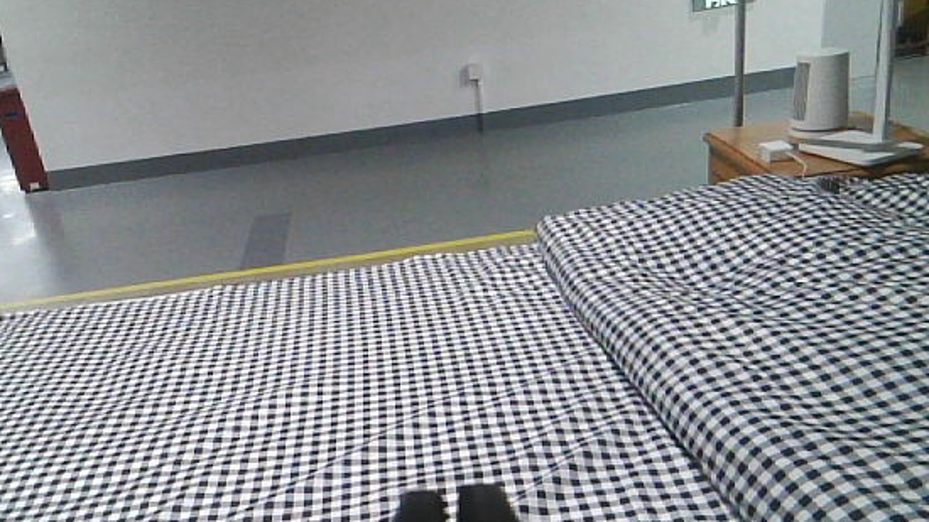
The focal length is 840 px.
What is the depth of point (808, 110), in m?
1.943
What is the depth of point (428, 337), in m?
1.237
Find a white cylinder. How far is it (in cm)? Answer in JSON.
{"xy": [820, 92], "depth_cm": 191.7}
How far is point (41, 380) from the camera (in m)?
1.272
